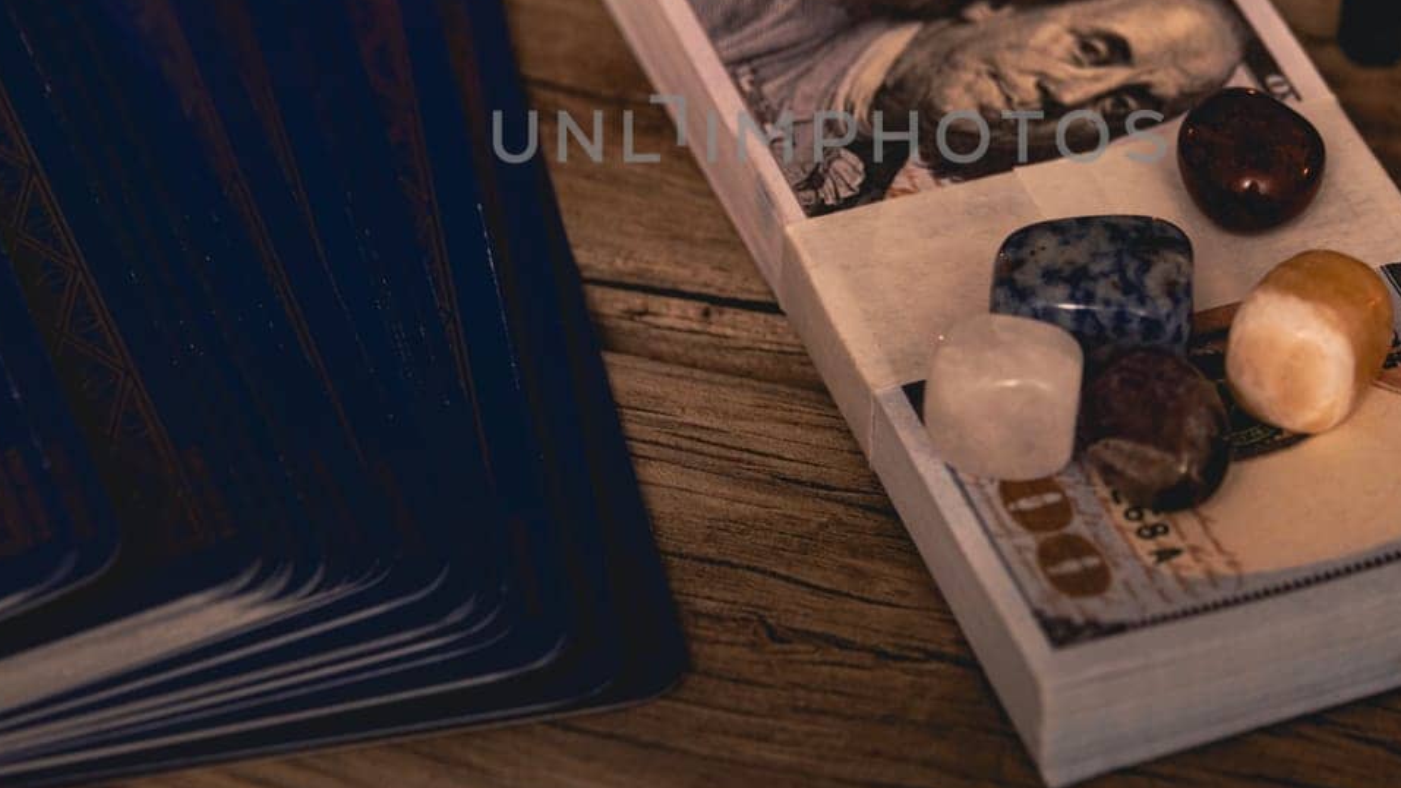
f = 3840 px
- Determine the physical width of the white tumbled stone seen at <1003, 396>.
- 18 mm.
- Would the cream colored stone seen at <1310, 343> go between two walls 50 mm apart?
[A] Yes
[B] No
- A
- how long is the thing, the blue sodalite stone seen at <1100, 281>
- 21 mm.
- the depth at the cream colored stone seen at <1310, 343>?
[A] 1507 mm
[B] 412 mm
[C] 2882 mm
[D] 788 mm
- B
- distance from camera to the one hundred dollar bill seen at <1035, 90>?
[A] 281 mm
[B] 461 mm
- B
